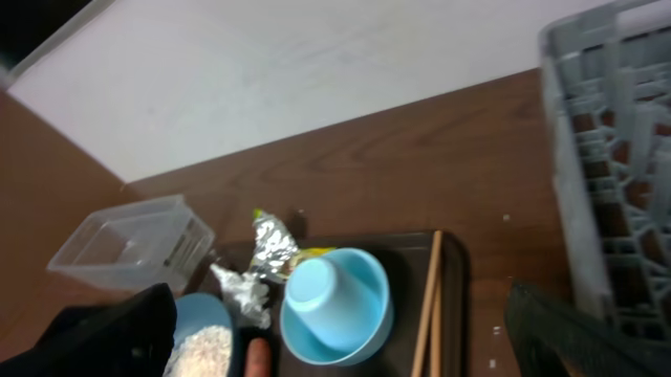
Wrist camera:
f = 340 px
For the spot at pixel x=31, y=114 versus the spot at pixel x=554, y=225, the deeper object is the spot at pixel x=31, y=114.
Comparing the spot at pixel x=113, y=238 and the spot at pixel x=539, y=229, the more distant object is the spot at pixel x=113, y=238.
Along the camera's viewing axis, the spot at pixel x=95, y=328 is 0.07m out.
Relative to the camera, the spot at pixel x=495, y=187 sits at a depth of 0.39m.
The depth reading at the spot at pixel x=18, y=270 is 0.79m.
